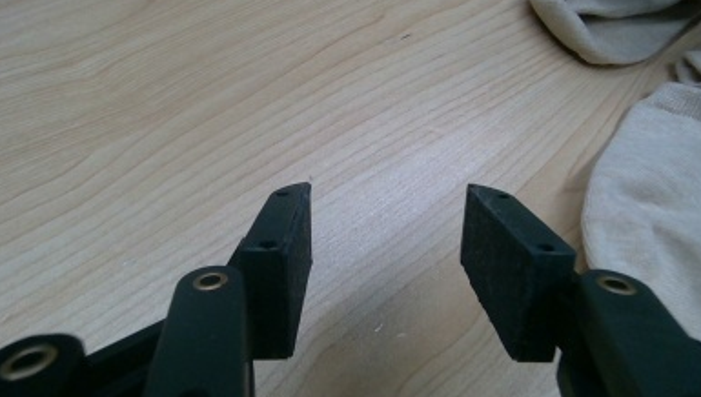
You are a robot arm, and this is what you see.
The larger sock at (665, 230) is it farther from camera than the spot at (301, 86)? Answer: no
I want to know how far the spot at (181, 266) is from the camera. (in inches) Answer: 5.2 in
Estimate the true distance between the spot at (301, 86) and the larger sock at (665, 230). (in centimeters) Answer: 15.1 cm
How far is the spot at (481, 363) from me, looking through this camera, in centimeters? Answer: 11.7 cm
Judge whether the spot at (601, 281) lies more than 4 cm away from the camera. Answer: yes
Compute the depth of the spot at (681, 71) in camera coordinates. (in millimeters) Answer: 184 mm
